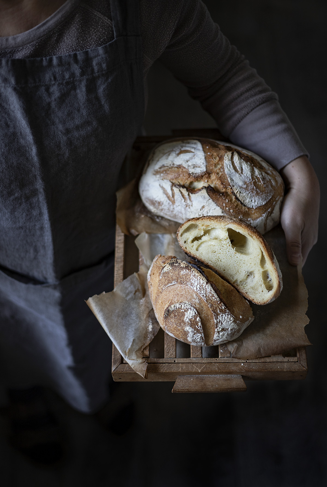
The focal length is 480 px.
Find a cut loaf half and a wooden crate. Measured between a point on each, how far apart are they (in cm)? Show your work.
Cut loaf half: pixel (233, 255), depth ~ 73.5 cm
Wooden crate: pixel (194, 362), depth ~ 73.8 cm
Offset in the image plane ~ 17.5 cm
Depth offset = 73.8 - 73.5 = 0.3 cm
Straight-line distance = sqrt(offset in the image plane**2 + depth offset**2) = sqrt(17.5**2 + 0.3**2) = 17.5 cm
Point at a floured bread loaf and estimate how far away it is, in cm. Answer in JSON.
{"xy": [211, 183], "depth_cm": 80.0}
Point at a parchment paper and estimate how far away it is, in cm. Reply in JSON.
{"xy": [252, 343], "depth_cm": 74.1}
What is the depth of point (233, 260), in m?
0.736
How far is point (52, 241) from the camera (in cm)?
85.1
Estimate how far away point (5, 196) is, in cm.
76.6
